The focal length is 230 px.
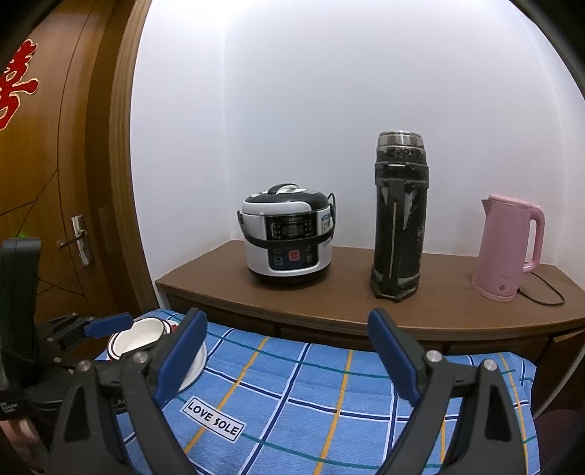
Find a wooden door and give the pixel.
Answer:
(48, 183)

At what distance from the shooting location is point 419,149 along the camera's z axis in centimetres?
33.1

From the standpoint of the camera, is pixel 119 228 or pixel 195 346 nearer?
pixel 195 346

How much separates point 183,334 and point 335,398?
0.906 ft

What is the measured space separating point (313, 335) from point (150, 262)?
45.8 centimetres

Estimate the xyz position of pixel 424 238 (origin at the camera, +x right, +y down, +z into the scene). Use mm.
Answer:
(462, -36, 640)

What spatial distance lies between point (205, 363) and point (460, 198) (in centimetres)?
82.4

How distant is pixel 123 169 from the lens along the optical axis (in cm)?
41.0

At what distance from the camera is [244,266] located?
63.0cm

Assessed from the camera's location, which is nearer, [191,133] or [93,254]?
[93,254]

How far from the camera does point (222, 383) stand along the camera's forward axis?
11.64 inches

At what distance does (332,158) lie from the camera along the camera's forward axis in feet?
2.218

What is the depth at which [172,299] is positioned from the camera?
54.5 cm

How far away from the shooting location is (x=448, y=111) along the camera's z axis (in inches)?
18.77

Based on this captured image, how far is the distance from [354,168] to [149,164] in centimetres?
61.1

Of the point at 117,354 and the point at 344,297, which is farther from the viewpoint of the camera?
the point at 344,297

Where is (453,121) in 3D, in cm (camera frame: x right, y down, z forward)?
(54.5, -41.6, 48.1)

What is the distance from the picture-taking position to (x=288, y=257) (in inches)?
18.22
